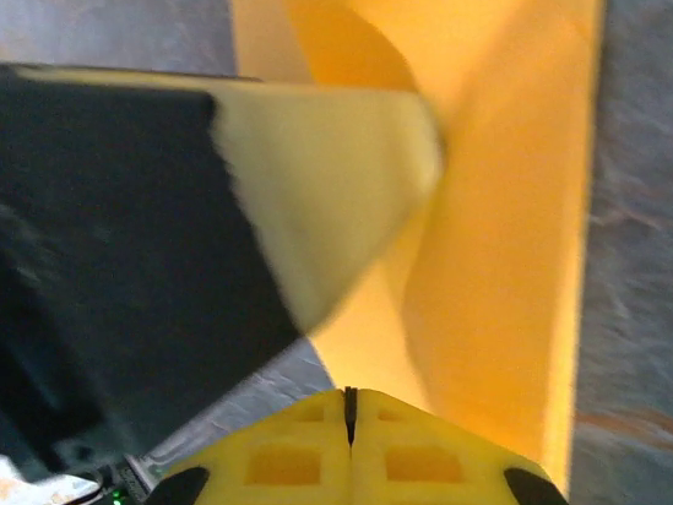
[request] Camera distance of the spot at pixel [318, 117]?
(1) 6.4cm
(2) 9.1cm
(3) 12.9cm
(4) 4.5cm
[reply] 1
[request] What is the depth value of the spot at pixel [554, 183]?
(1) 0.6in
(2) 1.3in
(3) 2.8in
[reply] 3
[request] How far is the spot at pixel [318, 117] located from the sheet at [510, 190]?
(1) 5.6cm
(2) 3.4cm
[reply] 2
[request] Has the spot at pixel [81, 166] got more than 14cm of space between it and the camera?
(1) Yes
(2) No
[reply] 2
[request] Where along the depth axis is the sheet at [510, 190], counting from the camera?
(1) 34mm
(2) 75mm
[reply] 2
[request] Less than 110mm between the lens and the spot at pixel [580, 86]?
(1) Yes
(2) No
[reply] 1
